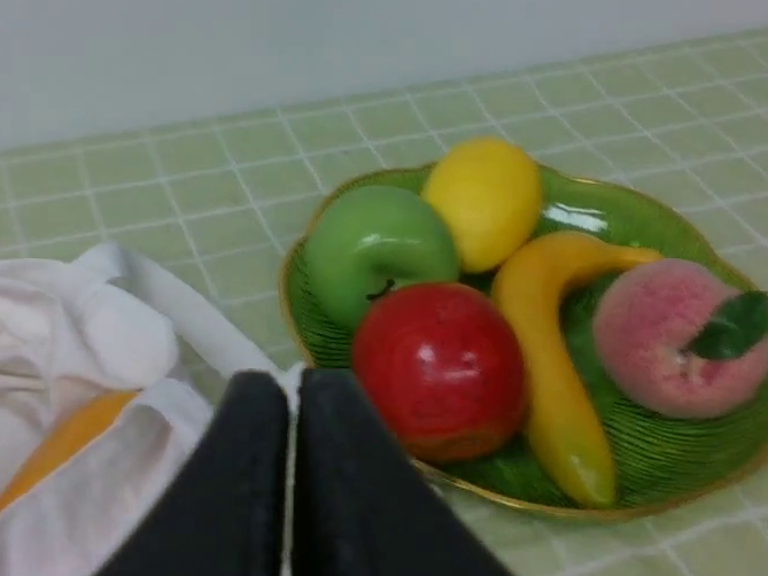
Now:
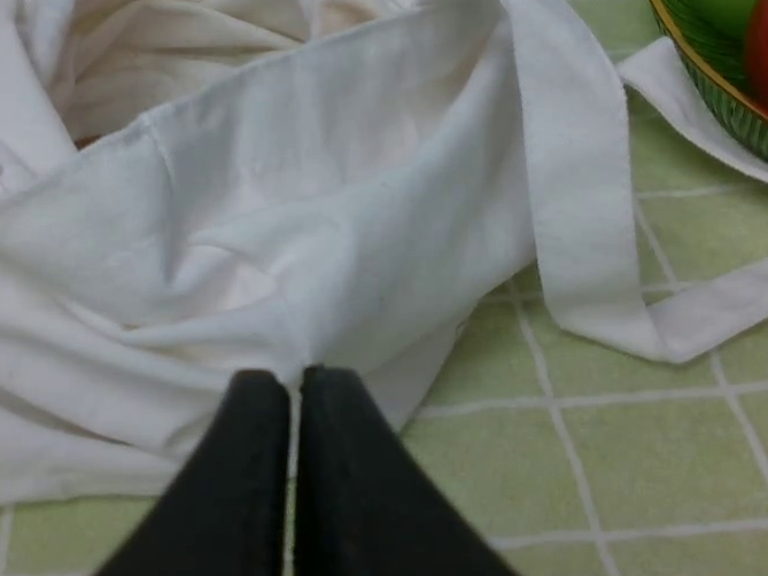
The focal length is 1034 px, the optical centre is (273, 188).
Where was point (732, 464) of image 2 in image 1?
out of view
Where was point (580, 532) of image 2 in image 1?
out of view
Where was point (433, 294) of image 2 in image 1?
out of view
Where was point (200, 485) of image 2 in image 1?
on the gripper
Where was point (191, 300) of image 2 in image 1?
out of view
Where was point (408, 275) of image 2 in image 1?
out of view
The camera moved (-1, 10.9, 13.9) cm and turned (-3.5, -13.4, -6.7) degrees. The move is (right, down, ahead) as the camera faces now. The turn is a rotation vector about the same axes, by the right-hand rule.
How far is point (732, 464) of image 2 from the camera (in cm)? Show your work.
Same point in image 1: out of view, so can't triangulate
Depth ≈ 26.9 cm
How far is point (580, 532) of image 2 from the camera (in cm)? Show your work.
Same point in image 1: out of view, so can't triangulate
Depth ≈ 25.5 cm
